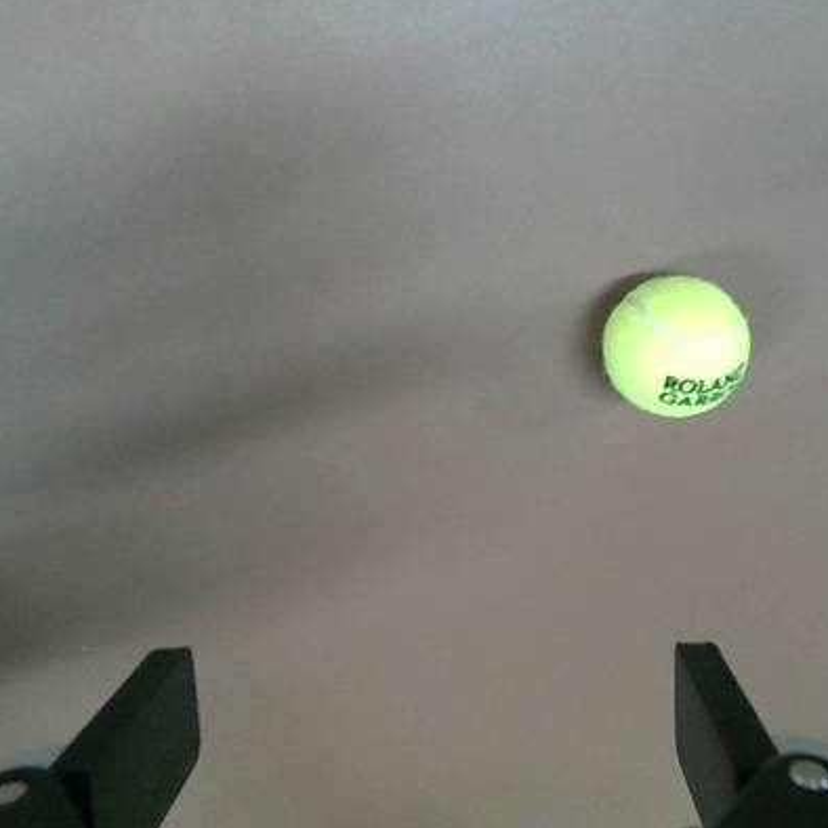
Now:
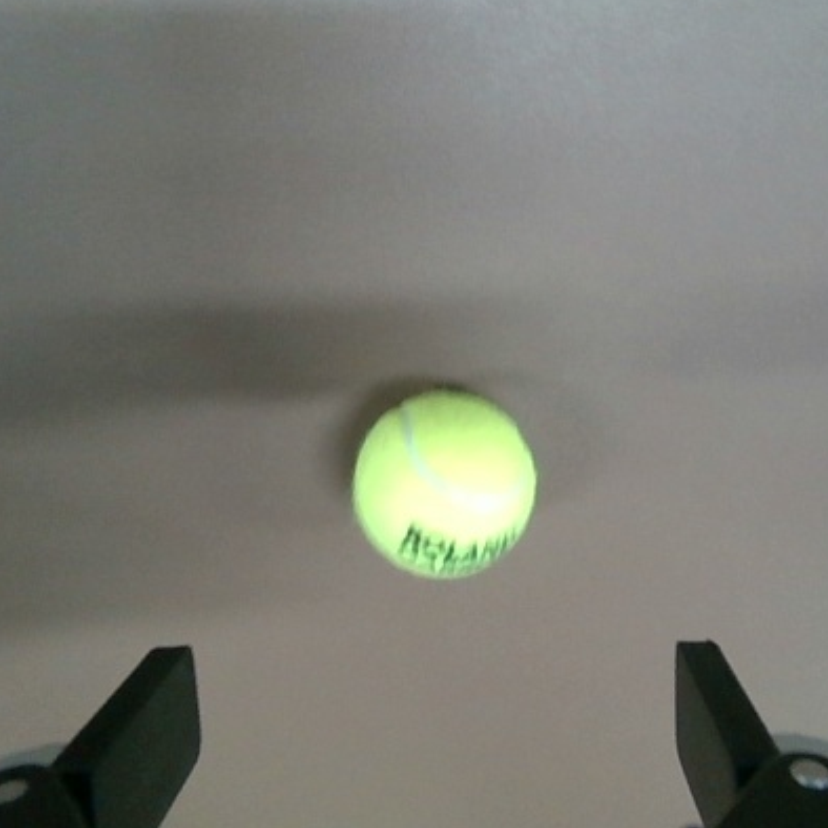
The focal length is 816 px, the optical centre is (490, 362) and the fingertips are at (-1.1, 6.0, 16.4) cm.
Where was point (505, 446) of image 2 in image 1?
[717, 300]
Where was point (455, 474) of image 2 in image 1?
[689, 326]
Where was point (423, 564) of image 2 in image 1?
[682, 401]
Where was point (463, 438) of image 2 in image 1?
[685, 300]
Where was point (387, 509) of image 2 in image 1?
[642, 368]
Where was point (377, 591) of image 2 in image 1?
[638, 458]
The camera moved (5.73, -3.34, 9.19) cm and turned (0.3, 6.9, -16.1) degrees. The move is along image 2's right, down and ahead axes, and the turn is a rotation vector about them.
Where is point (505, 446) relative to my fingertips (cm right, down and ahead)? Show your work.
In image 1: (717, 300)
Lens distortion: small
Corrected for the turn = (717, 300) rotated by (-0.3, -6.9, 16.1) degrees = (623, 356)
Parallax in x = 623 - 505 = 118 px
Pixels from centre = 623 - 490 = 133 px
Depth = (focal length · move right - pixels from centre · move ahead) / parallax = (816 · 5.73 - 133 · 9.19) / 118 = (4675.68 - 1222.27) / 118 = 3453.41 / 118 = 29.3 cm
Right of the camera = (x - centre x) · depth / focal length = (505 - 490) · 29.3 / 816 = 0.5 cm
Down from the camera = (y - centre y) · depth / focal length = (446 - 362) · 29.3 / 816 = 3.0 cm
From the fingertips = (right, down, depth) - fingertips = (0.5, 3.0, 29.3) - (-1.1, 6.0, 16.4) = (1.6, -3.0, 12.9) cm
Is that point where the fingertips would close? no
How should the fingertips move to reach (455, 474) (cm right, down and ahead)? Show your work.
In image 1: (689, 326)
Lens distortion: small
Corrected for the turn = (689, 326) rotated by (-0.3, -6.9, 16.1) degrees = (590, 373)
Parallax in x = 590 - 455 = 135 px
Pixels from centre = 590 - 490 = 100 px
Depth = (focal length · move right - pixels from centre · move ahead) / parallax = (816 · 5.73 - 100 · 9.19) / 135 = (4675.68 - 919) / 135 = 3756.68 / 135 = 27.8 cm
Right of the camera = (x - centre x) · depth / focal length = (455 - 490) · 27.8 / 816 = -1.2 cm
Down from the camera = (y - centre y) · depth / focal length = (474 - 362) · 27.8 / 816 = 3.8 cm
From the fingertips = (right, down, depth) - fingertips = (-1.2, 3.8, 27.8) - (-1.1, 6.0, 16.4) = (-0.1, -2.2, 11.4) cm
Is that point where the fingertips would close? no
